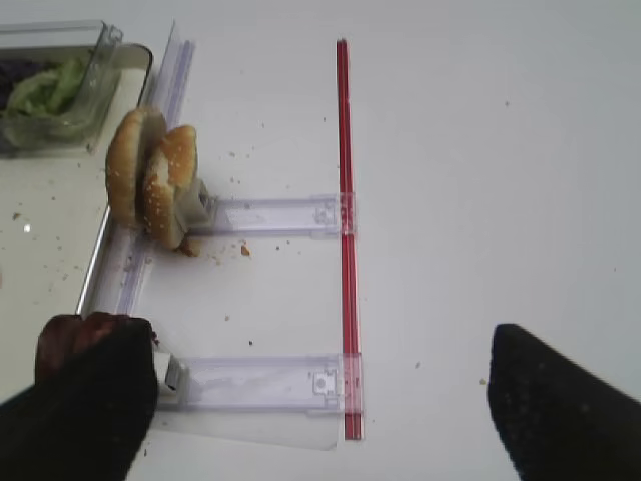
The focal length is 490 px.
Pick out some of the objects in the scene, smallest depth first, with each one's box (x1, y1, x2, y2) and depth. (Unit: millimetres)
1. red plastic strip: [337, 39, 362, 440]; 310 mm
2. sesame burger bun: [143, 125, 200, 250]; 321 mm
3. sesame burger bun: [105, 107, 166, 228]; 322 mm
4. white tray: [0, 45, 152, 400]; 412 mm
5. green lettuce: [5, 58, 86, 117]; 466 mm
6. clear plastic container: [0, 21, 122, 155]; 471 mm

